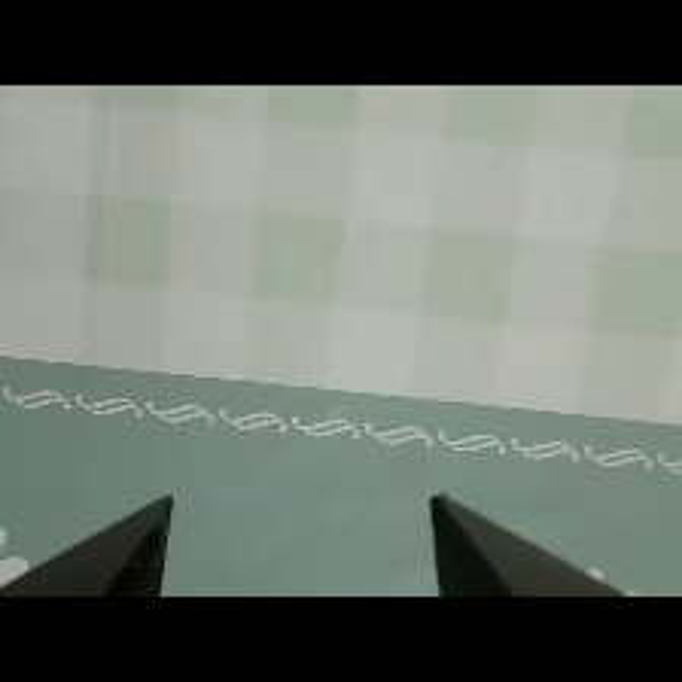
### Compute the depth of the spot at x=424, y=379 in camera coordinates. Answer in centimetres. Number only.
34.6

### What distance is the spot at x=668, y=302 from the camera at? Answer in centimetres. Number only.
34.1

### Quick one: depth of the spot at x=467, y=123? Answer in centimetres. Number only.
32.7

### Distance of the spot at x=668, y=302 relative to the spot at x=491, y=111? Answer in centimetres. Number only.
12.7

### How far is the spot at x=77, y=290 from where the picture was taken? Answer in centimetres. Number only.
34.3

### Depth reading at the spot at x=153, y=178? Answer in centimetres. Number only.
33.3

### What is the true 3D distance from the spot at x=77, y=290 to the spot at x=153, y=178? Answer in centimetres. Number only.
6.7

